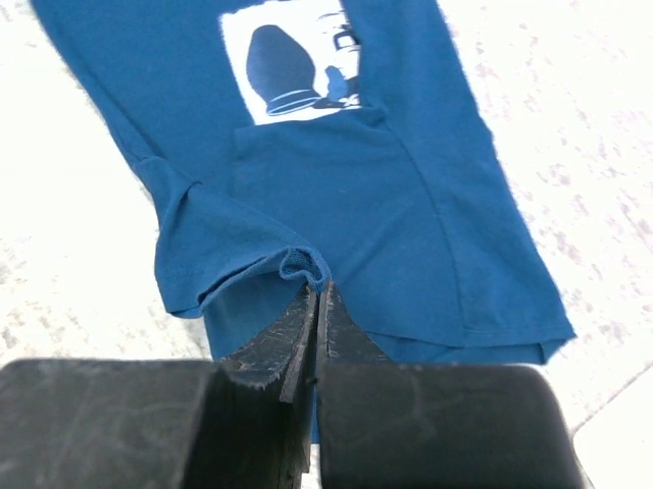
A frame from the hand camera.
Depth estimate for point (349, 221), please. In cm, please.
Roughly 32.3 centimeters.

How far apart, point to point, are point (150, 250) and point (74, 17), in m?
I'd say 0.188 meters.

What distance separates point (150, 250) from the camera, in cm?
30.0 centimeters from the camera.

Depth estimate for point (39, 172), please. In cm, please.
Roughly 29.1 centimeters.

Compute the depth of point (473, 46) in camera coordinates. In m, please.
It's 0.368 meters away.

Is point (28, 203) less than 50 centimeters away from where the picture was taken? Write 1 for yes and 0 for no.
1

